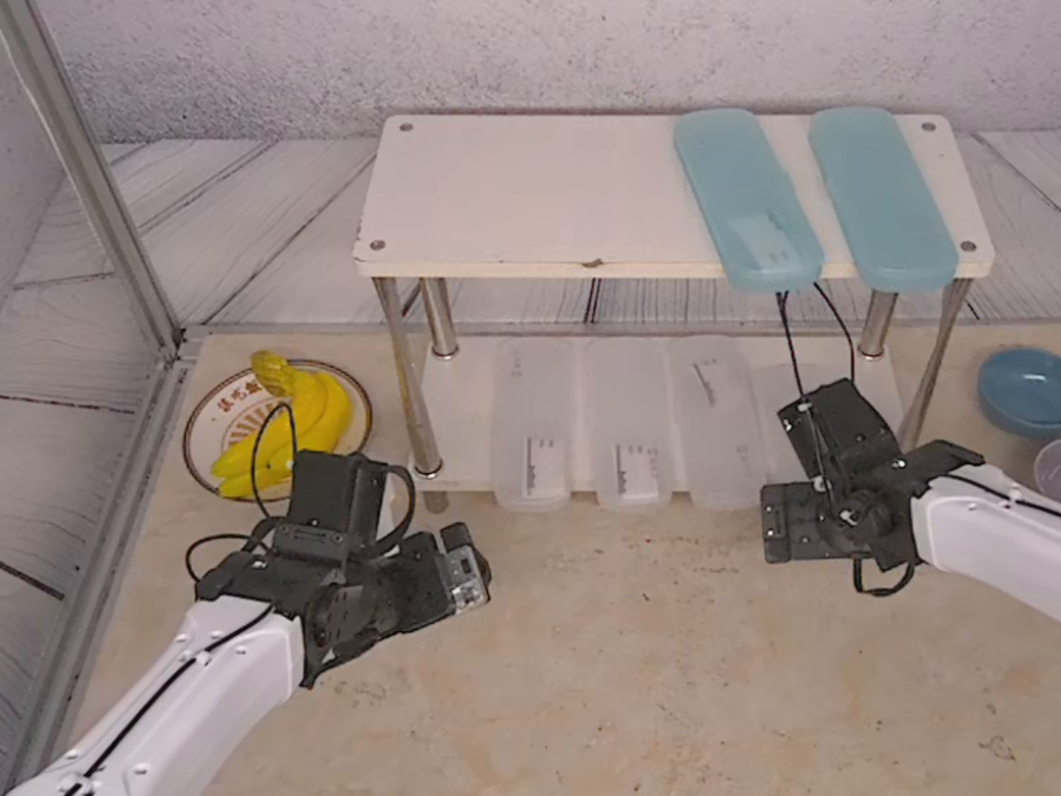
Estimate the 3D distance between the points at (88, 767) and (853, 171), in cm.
69.1
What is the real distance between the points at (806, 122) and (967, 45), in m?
0.225
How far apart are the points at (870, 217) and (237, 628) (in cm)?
54.9
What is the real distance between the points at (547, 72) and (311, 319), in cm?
44.6
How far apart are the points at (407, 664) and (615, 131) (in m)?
0.518
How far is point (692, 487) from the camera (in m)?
1.009
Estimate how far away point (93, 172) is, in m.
1.081
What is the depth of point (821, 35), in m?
0.999
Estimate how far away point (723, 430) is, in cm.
105.9
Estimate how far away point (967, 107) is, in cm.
105.7
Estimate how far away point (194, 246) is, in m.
1.187
